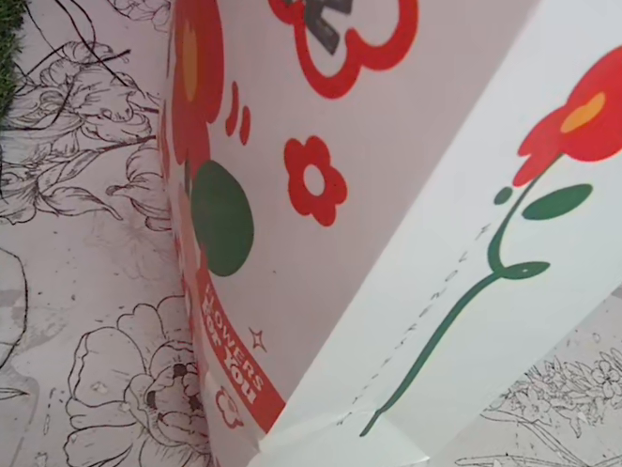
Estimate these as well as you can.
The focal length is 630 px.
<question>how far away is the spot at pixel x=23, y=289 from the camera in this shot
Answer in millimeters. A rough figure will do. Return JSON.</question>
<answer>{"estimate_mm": 304}</answer>
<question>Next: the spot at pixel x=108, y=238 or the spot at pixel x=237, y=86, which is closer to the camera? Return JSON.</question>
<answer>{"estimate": "spot at pixel x=237, y=86"}</answer>
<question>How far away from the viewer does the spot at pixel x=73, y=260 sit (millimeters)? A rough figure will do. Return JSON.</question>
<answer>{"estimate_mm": 323}</answer>
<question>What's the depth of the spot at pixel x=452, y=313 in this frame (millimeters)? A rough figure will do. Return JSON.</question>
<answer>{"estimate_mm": 187}</answer>
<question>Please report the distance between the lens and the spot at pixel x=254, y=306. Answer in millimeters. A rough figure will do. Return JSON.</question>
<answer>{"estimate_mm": 198}</answer>
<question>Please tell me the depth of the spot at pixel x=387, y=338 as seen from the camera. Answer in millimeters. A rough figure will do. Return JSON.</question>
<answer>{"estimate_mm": 185}</answer>
